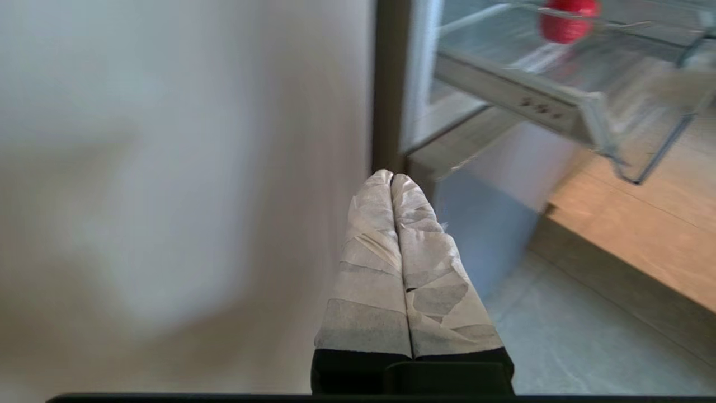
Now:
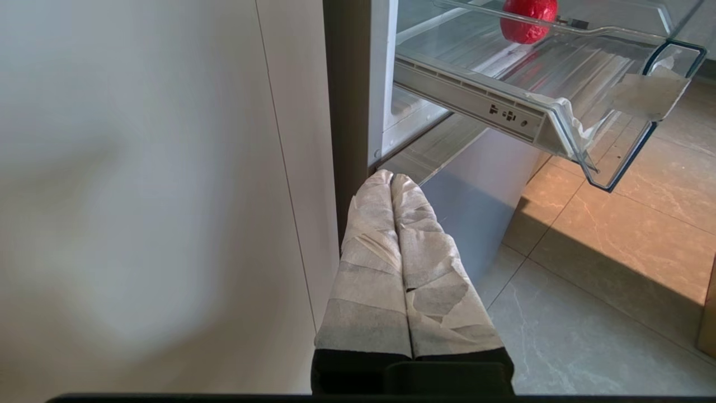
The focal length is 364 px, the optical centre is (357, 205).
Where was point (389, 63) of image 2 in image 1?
[428, 55]
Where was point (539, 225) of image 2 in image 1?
[566, 232]
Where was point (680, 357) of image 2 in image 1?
[710, 377]
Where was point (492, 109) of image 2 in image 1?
[524, 103]
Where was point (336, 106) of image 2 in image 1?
[374, 94]
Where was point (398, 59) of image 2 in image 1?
[437, 52]
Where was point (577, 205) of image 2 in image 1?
[607, 215]
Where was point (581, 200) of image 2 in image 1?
[612, 209]
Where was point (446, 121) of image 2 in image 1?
[480, 114]
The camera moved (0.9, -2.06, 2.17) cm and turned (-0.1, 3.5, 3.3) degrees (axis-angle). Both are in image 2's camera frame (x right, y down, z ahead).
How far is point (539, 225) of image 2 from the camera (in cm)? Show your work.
Same point in image 1: (566, 232)
Lens distortion: small
Corrected for the turn = (566, 232) rotated by (0.1, -3.5, -3.3) degrees = (539, 219)
Parallax in y = 219 - 225 = -6 px, too small to triangulate
Depth by eye ≈ 136.0 cm
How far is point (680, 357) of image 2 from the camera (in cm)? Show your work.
Same point in image 1: (710, 377)
Lens distortion: small
Corrected for the turn = (710, 377) rotated by (0.1, -3.5, -3.3) degrees = (678, 348)
Parallax in y = 348 - 357 = -9 px, too small to triangulate
Depth by eye ≈ 101.6 cm
